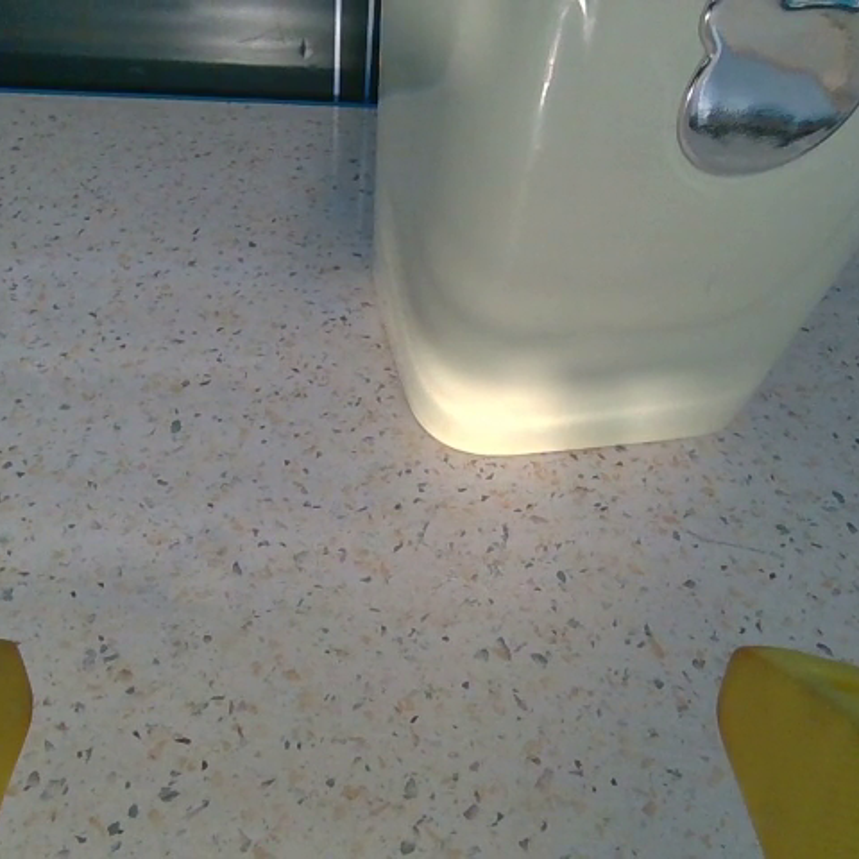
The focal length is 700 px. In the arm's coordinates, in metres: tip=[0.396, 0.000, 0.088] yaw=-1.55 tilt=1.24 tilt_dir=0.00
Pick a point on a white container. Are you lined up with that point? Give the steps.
White container: pixel (589, 287)
Going straight down, the gripper lands at: (347, 837)
Error right in the picture ≈ 0.054 m
Error up in the picture ≈ 0.107 m
Picture right, in the arm's axes = (cos(yaw), sin(yaw)) = (cos(-1.55), sin(-1.55)) = (0.021, -1.000)
Picture up, in the arm's axes = (-sin(yaw), cos(yaw)) = (1.000, 0.021)
Move = error right × picture right + error up × picture up = 0.054 × (0.021, -1.000) + 0.107 × (1.000, 0.021) = (0.108, -0.052) m
New position = tip + move = (0.396, 0.000) + (0.108, -0.052) = (0.504, -0.052) m
Length of the move = √(0.108² + (-0.052)²) = 0.120 m
Lined up (within 0.02 m)? 0.120 ≥ 0.02, so no
